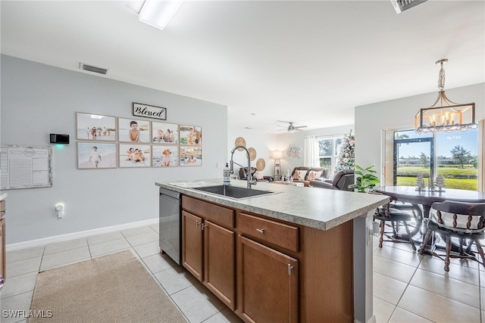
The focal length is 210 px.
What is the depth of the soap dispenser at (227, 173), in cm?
237.1
